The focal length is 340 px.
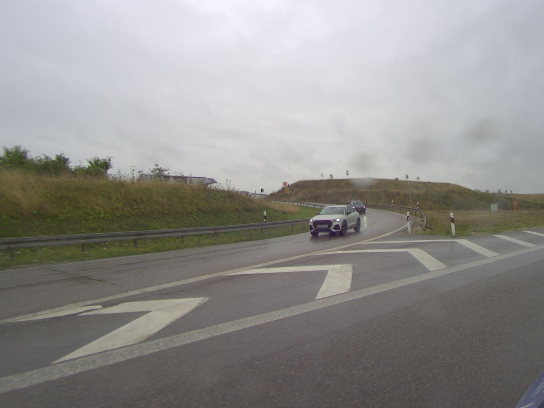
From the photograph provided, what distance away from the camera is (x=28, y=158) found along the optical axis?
2459 cm

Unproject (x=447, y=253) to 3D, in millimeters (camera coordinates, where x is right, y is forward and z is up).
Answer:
(5049, 9484, -1363)

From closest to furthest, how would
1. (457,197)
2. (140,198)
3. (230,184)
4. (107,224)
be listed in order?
1. (107,224)
2. (140,198)
3. (230,184)
4. (457,197)

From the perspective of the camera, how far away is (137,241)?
44.8 feet

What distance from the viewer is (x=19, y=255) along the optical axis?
12308 mm

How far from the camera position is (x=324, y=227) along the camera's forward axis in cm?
1723

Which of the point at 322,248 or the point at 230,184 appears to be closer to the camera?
the point at 322,248

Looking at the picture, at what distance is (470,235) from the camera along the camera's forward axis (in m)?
14.2

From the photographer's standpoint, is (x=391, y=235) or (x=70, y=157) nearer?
(x=391, y=235)

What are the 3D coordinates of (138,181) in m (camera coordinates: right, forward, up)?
(-8.29, 21.32, 1.35)

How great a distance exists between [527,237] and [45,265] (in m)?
17.1

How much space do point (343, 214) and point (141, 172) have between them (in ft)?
45.5

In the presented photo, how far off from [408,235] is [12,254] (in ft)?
50.4

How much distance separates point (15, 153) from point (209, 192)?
1346cm

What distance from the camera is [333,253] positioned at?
935cm

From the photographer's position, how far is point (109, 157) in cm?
3067

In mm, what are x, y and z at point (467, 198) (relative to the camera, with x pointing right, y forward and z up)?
(35529, 59837, 1013)

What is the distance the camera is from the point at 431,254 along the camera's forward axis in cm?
924

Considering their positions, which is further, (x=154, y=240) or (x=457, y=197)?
(x=457, y=197)

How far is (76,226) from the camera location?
50.2 ft

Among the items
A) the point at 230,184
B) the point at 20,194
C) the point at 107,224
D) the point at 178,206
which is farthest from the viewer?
the point at 230,184

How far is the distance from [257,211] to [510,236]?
58.3 feet

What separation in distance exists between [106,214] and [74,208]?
4.56 ft
